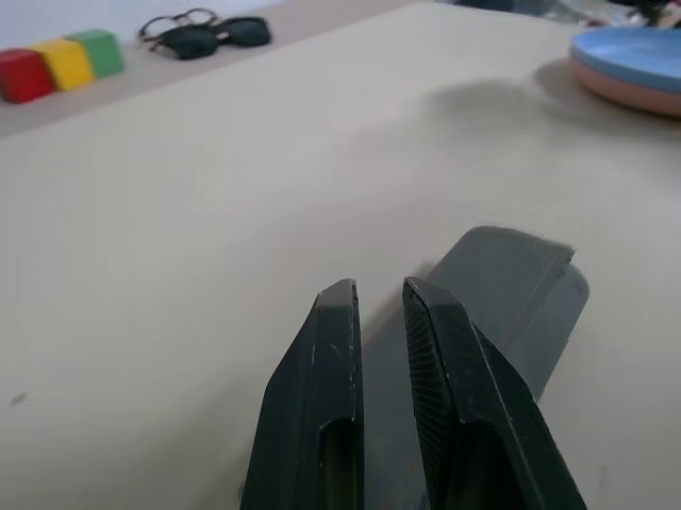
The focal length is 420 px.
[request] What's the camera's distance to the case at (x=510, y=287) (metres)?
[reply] 0.168
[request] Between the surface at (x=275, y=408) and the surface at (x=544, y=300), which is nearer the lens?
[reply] surface at (x=275, y=408)
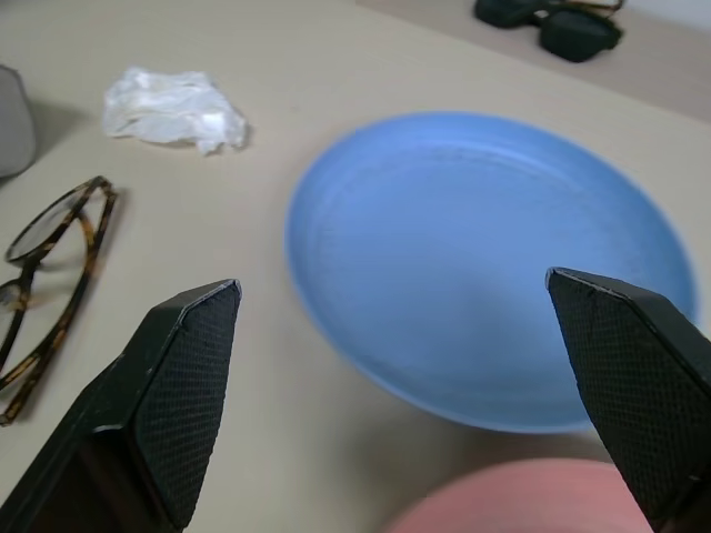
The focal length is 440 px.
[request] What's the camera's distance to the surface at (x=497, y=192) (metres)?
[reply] 0.258
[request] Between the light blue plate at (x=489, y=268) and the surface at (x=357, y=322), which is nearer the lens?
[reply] surface at (x=357, y=322)
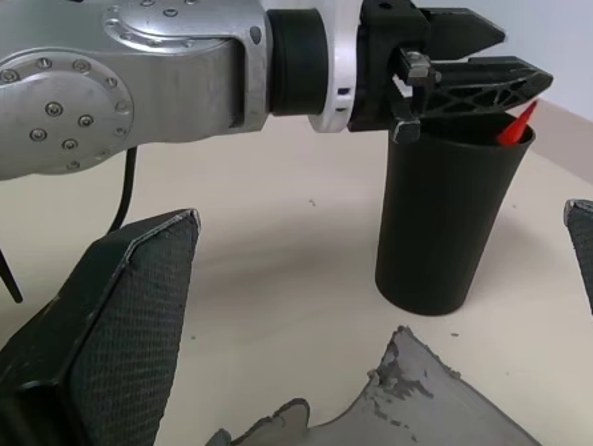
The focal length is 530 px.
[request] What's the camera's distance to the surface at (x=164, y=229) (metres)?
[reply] 0.088
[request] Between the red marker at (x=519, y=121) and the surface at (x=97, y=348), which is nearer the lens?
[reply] surface at (x=97, y=348)
